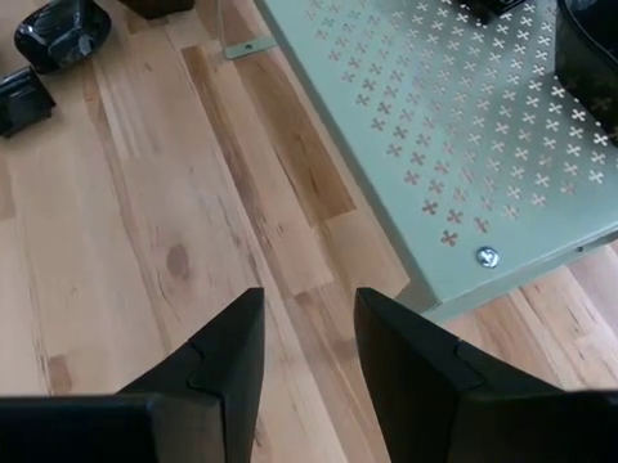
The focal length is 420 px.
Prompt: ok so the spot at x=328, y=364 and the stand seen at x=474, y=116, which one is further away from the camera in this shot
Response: spot at x=328, y=364

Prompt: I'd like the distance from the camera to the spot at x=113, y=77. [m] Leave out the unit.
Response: 0.395

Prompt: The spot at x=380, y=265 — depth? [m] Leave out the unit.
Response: 0.337

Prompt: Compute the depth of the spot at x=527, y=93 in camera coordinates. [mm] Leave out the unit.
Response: 219

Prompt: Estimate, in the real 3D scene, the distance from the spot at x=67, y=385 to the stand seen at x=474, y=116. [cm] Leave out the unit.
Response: 31.1

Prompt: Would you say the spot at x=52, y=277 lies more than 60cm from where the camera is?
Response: No.

